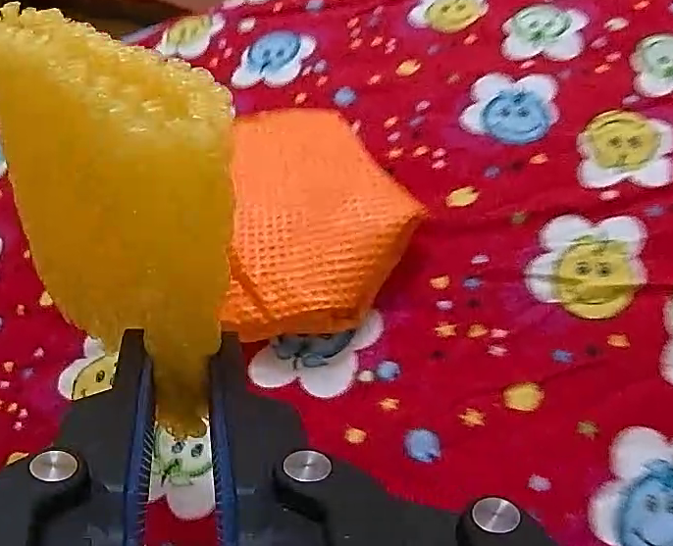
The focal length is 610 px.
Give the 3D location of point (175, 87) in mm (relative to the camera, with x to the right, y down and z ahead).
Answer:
(-25, -29, 90)

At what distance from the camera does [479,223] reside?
0.635 feet

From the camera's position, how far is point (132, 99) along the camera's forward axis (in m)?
0.090

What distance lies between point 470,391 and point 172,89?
116 millimetres

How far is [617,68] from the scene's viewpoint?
0.697 ft

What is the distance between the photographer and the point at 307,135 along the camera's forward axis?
20.6cm

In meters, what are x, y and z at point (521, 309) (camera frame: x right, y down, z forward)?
(0.055, 0.012, 0.174)

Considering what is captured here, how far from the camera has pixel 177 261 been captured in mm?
94

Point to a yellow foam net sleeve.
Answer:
(122, 198)

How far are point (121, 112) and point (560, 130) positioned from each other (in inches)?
6.53

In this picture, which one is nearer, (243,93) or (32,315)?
(32,315)

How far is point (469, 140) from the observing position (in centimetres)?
21.3

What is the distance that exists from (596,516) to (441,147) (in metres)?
0.135

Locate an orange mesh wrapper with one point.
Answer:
(308, 237)

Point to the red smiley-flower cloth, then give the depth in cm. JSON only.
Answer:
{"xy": [642, 267], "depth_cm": 16.9}

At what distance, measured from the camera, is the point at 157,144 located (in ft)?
0.281

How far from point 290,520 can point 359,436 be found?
0.092m

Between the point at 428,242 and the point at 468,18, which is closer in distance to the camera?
the point at 428,242

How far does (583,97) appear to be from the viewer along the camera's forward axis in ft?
0.689

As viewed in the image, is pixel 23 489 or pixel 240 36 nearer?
pixel 23 489
